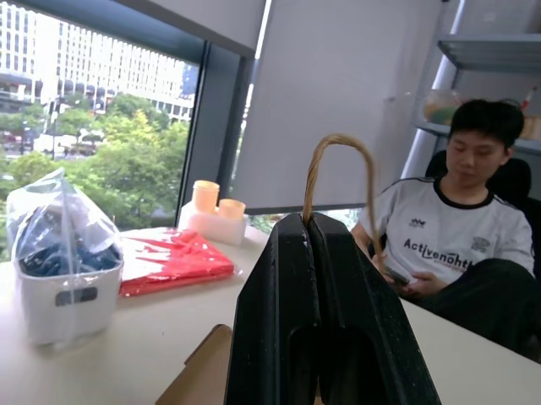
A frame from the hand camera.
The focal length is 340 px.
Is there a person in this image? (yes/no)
Yes.
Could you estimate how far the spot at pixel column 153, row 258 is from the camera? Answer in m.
0.538 m.
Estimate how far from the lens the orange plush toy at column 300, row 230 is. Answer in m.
No orange plush toy in this image.
